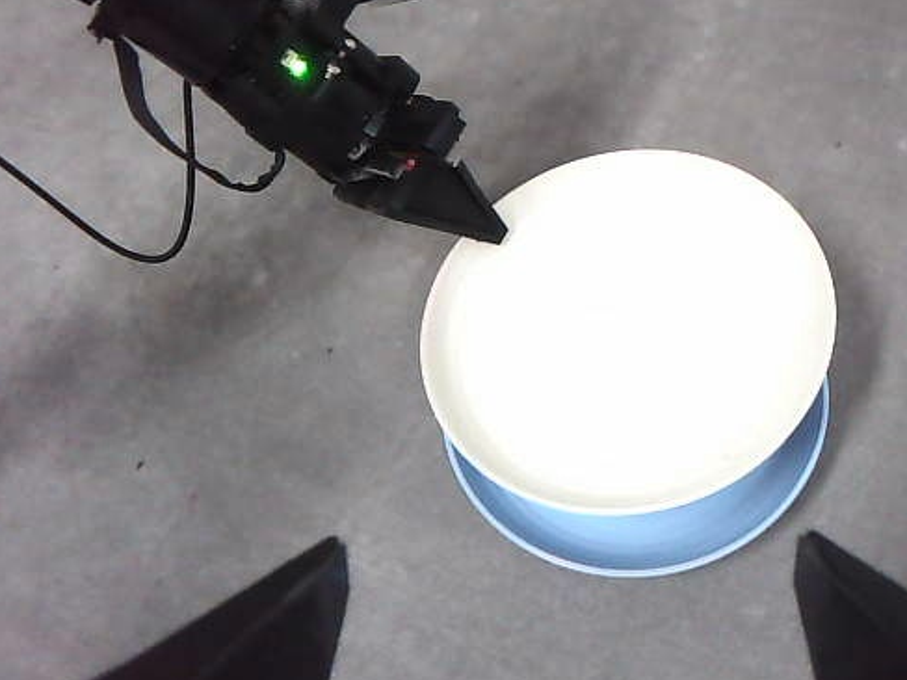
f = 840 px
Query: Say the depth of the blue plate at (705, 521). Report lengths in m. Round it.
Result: About 0.41 meters.
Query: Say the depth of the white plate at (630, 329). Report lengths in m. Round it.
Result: About 0.43 meters.
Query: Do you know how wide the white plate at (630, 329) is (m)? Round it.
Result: About 0.20 meters.
